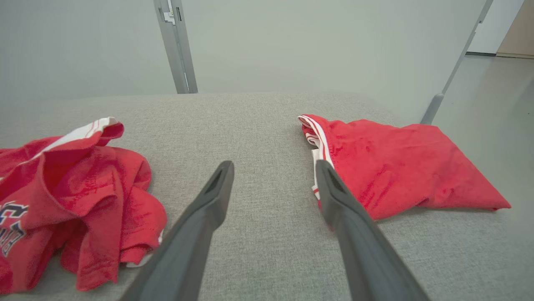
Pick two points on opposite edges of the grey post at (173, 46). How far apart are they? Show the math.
Physical span ≈ 7.4 cm
Endpoints: (165, 48), (188, 44)
Span in the image = √((188 - 165)² + (48 - 44)²) = 23 px
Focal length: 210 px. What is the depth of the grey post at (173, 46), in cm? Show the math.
Distance from the camera = focal length × physical span / span in the image = 210 × 7.4 / 23 = 67.6 cm
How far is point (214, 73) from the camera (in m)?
0.704
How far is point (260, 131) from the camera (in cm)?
30.3
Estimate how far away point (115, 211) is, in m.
0.145
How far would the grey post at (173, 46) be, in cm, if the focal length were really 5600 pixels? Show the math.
Distance from the camera = focal length × physical span / span in the image = 5600 × 7.4 / 23 = 1801.7 cm
